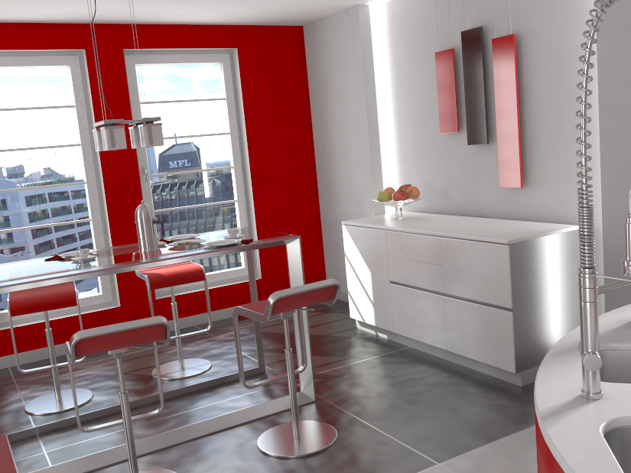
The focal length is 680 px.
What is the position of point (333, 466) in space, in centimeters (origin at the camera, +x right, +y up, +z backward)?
(8, -109, -321)

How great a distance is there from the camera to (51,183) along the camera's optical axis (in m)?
5.53

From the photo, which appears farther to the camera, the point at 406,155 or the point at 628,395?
the point at 406,155

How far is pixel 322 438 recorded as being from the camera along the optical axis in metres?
3.49

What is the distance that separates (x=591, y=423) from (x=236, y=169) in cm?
512

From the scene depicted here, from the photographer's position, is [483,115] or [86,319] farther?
[86,319]

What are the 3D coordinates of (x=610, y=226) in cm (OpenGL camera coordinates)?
(165, 6, -373)

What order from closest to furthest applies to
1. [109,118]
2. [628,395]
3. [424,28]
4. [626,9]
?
[628,395]
[626,9]
[424,28]
[109,118]

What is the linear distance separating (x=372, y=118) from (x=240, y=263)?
6.06 ft

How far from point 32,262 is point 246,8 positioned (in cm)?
267

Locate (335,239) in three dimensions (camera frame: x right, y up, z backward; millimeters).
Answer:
(190, -29, -6438)

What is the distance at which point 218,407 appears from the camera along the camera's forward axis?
4.10 metres

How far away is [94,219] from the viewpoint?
570 centimetres

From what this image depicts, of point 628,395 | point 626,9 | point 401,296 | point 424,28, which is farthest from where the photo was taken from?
point 424,28

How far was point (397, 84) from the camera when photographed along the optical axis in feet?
18.3

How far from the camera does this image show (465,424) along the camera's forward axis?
351cm

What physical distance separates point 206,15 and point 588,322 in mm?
4699

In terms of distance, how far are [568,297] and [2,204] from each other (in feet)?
13.9

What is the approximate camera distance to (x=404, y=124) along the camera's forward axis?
5575 millimetres

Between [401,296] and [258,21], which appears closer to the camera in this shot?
[401,296]

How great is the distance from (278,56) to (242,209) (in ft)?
4.77

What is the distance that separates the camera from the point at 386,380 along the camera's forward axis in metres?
4.25

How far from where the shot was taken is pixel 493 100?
466cm
